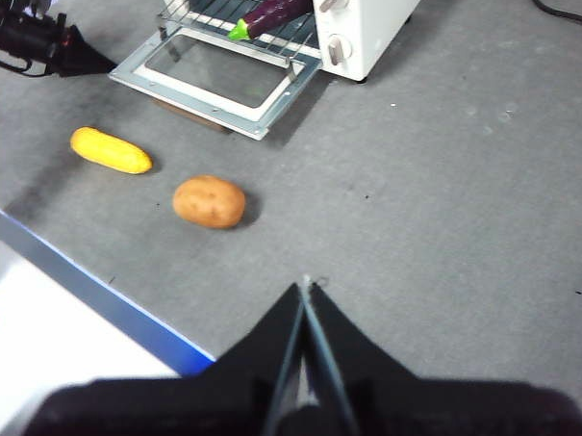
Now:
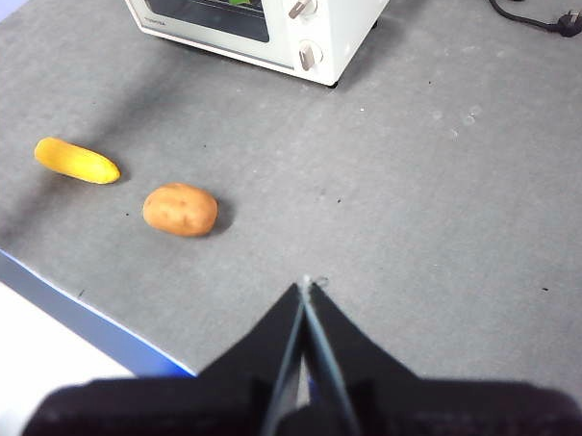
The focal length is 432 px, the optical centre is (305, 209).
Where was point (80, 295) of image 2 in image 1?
[110, 282]
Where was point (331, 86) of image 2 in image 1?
[360, 81]
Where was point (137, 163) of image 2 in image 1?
[168, 154]
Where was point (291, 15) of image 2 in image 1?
[322, 9]
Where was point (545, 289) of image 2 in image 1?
[579, 292]
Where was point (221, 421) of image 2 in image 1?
on the gripper
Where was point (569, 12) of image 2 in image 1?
out of view
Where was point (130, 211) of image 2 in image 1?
[160, 201]
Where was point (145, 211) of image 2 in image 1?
[175, 202]
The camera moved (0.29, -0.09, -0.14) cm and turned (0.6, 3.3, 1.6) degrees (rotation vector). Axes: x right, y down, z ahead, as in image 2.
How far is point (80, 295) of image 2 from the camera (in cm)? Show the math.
Same point in image 1: (110, 282)
Lens distortion: small
Corrected for the turn = (110, 282) rotated by (-0.6, -3.3, -1.6) degrees = (81, 295)
Parallax in x = 81 - 80 = 1 px, too small to triangulate
Depth by eye: about 52.0 cm
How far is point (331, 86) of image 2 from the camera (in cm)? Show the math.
Same point in image 1: (360, 81)
Lens distortion: small
Corrected for the turn = (360, 81) rotated by (-0.6, -3.3, -1.6) degrees = (331, 85)
Parallax in y = 85 - 86 = -1 px, too small to triangulate
Depth by eye: about 64.7 cm
